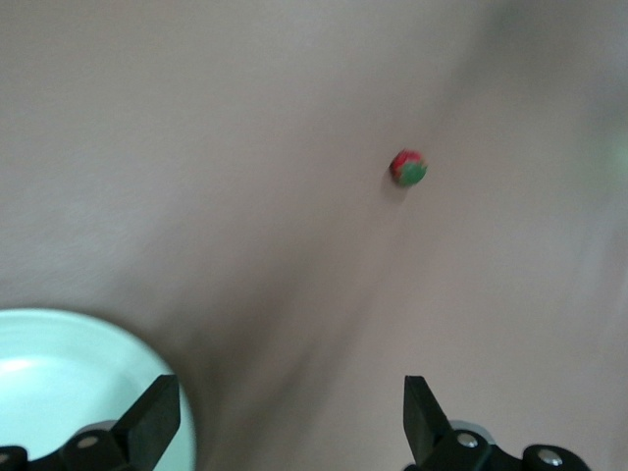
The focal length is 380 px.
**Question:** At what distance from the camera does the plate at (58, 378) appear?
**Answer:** 23.8 centimetres

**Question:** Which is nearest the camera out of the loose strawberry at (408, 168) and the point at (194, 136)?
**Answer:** the point at (194, 136)

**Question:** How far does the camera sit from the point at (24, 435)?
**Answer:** 22.9 centimetres

